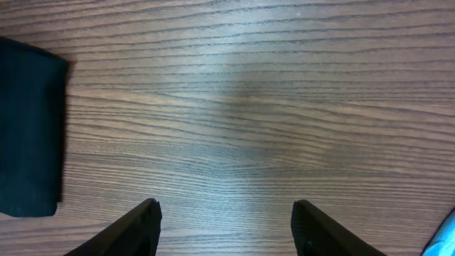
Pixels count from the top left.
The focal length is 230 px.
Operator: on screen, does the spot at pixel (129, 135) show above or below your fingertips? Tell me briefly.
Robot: The spot at pixel (129, 135) appears above the fingertips in the photo.
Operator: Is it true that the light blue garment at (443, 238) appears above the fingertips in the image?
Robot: No.
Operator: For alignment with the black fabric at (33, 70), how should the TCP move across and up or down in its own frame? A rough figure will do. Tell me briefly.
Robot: It's 19 centimetres left and 3 centimetres up.
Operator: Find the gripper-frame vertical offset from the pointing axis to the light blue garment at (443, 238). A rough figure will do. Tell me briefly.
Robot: 14 centimetres down relative to the gripper axis.
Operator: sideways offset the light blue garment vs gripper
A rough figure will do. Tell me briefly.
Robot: Looks like 24 centimetres right.
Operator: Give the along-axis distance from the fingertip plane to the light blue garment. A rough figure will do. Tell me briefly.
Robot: 11 centimetres more.
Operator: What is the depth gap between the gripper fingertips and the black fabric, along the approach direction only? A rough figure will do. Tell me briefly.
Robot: It's 15 centimetres.
